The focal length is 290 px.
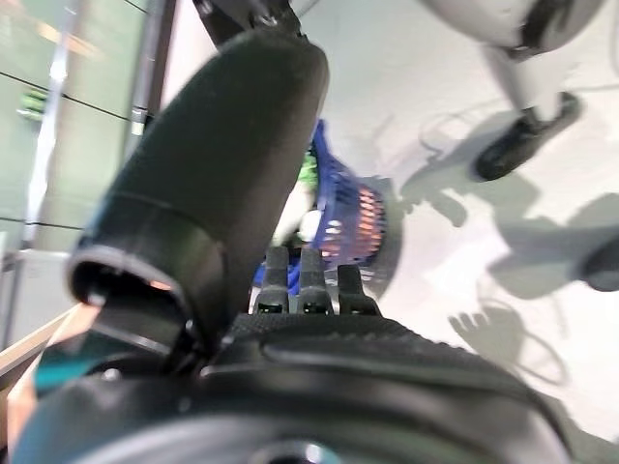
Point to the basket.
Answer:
(341, 214)

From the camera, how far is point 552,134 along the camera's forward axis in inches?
19.59

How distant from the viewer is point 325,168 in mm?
438
